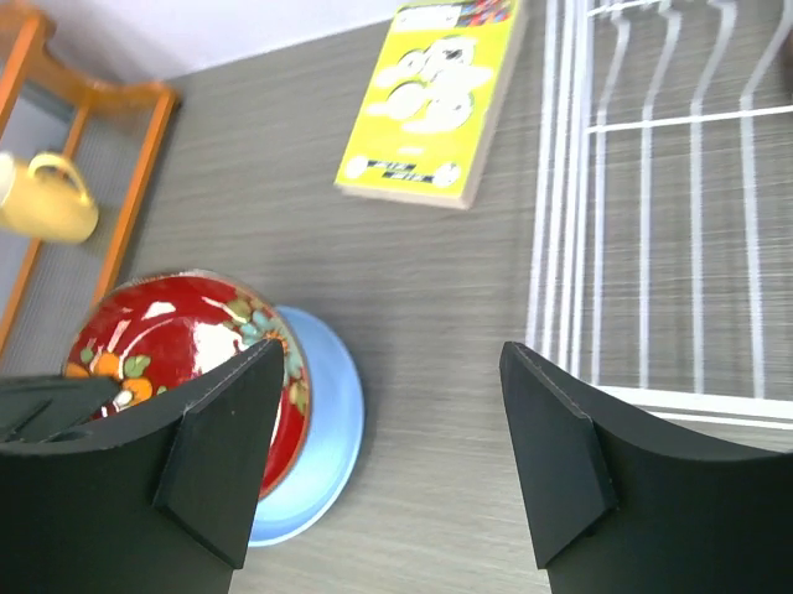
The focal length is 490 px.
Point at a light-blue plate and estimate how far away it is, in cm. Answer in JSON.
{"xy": [315, 482], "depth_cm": 38.2}
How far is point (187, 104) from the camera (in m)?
0.61
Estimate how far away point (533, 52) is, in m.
0.42
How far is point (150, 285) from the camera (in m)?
0.30
